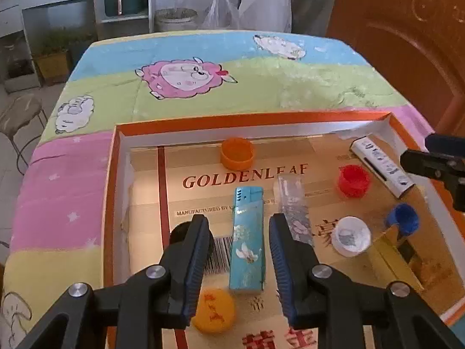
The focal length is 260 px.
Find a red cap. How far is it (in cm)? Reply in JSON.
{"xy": [353, 180], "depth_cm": 22.8}
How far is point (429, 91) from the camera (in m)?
0.55
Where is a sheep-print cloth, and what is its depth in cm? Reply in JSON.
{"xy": [157, 76], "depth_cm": 33.1}
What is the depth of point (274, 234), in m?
0.11
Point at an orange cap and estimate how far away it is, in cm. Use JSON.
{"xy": [237, 153], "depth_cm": 23.6}
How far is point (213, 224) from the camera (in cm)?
18.9
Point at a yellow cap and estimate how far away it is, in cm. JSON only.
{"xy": [216, 311], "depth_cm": 13.6}
